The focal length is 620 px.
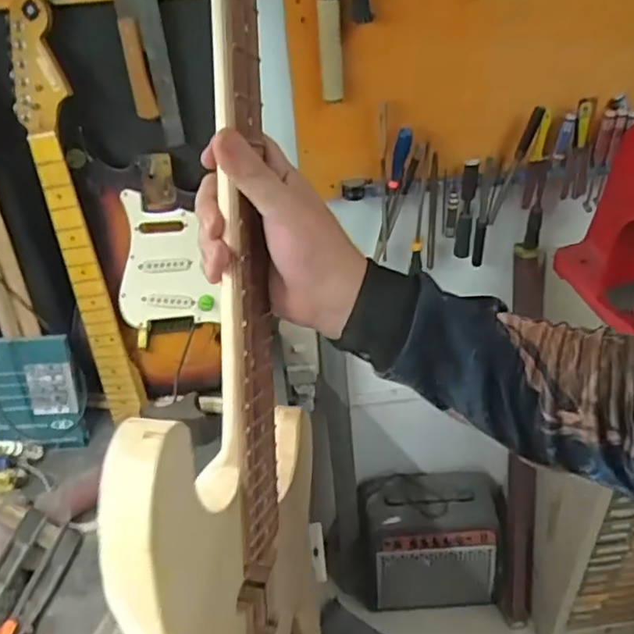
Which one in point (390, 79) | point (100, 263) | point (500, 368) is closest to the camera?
point (500, 368)

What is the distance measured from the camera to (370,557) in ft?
4.963

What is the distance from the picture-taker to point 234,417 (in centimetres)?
43.2

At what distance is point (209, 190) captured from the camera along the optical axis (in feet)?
1.381

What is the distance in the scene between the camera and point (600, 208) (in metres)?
1.123

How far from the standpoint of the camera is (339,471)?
144.1 centimetres

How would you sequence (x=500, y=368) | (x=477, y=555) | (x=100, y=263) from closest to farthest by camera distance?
(x=500, y=368) < (x=100, y=263) < (x=477, y=555)

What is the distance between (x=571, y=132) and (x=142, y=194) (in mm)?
694

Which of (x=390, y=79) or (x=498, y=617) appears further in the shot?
(x=498, y=617)

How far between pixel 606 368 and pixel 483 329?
8.8 centimetres

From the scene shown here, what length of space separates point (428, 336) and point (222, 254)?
0.149 m

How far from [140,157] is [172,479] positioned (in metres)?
0.732

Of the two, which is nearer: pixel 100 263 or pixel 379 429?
pixel 100 263

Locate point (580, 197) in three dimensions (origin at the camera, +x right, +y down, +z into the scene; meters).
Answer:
(0.472, -0.213, 1.111)

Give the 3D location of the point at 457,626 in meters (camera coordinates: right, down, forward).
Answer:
(0.334, 0.733, 1.507)

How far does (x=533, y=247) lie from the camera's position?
1177mm

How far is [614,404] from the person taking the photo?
16.31 inches

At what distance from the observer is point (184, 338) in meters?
1.024

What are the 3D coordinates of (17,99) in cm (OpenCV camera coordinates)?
(-41.5, -30.2, 84.7)

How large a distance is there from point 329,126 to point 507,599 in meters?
1.171

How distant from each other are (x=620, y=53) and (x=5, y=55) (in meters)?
1.096

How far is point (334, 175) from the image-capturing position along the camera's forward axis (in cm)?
125.8

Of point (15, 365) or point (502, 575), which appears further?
point (502, 575)
